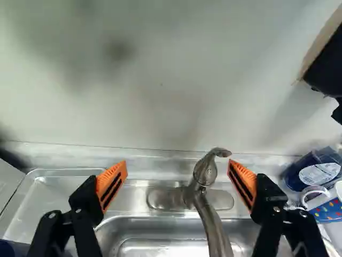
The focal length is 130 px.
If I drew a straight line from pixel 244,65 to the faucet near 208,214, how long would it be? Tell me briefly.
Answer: Around 10.0 inches.
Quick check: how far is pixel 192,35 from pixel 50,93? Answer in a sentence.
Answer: That's roughly 10.8 inches.
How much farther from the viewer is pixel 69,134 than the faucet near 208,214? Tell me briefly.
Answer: 4.4 inches.
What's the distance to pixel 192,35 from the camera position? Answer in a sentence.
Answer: It's about 6.9 inches away.
